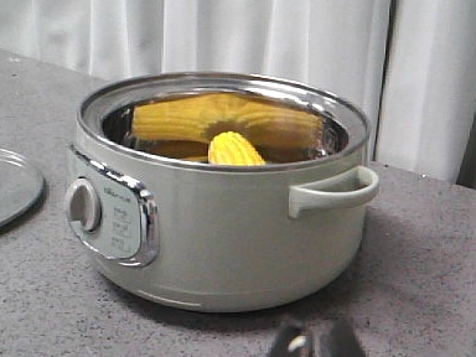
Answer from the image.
Not the length, the width: how wide is the open pot located at (220, 212) (centimeters)? No need to be exact. Just the number. -> 23
How much distance separates the camera from the open pot located at (220, 212) (centimeters)? No need to be exact. Just the number. -> 41
I'd like the distance from the camera to the corn located at (237, 146). (in centimeters) No need to be exact. Just the number. -> 53
